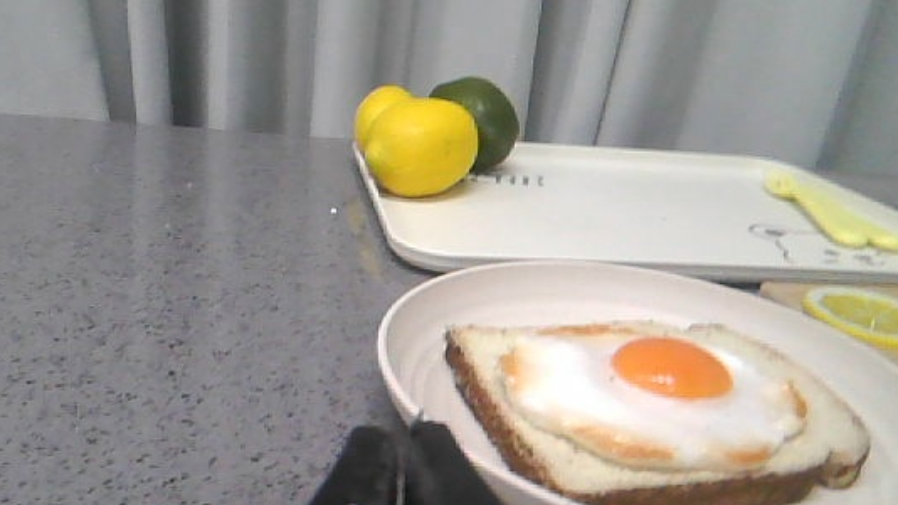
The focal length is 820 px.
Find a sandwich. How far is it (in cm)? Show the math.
Position in the image: (644, 419)
Endpoints: (478, 422), (861, 422)
Size in pixels = 861 - 478 = 383 px
True size ≈ 13.5 cm
Depth = focal length × true size / size in pixels = 820 × 13.5 / 383 = 28.9 cm
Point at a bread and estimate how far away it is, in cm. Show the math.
Position in the image: (824, 453)
Endpoints: (480, 422), (860, 422)
Size in pixels = 860 - 480 = 380 px
True size ≈ 13.3 cm
Depth = focal length × true size / size in pixels = 820 × 13.3 / 380 = 28.7 cm
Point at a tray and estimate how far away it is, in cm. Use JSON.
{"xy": [678, 212], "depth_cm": 57.8}
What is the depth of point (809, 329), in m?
0.341
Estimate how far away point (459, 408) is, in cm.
30.2
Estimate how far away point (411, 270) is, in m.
0.436
